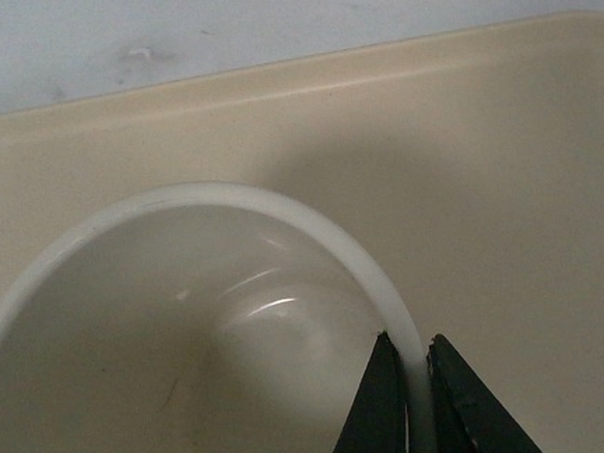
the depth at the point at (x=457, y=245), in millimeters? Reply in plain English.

The point at (x=457, y=245) appears at a camera distance of 183 millimeters.

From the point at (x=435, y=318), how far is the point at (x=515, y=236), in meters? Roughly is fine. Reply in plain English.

The point at (x=515, y=236) lies at a distance from the point at (x=435, y=318) of about 0.04 meters.

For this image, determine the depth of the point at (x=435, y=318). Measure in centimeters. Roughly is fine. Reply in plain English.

The z-distance from the camera to the point at (x=435, y=318) is 18 centimeters.

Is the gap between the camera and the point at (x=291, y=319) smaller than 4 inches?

no

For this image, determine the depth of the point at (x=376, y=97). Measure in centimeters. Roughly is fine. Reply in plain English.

The point at (x=376, y=97) appears at a camera distance of 21 centimeters.

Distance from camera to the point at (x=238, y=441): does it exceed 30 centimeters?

no

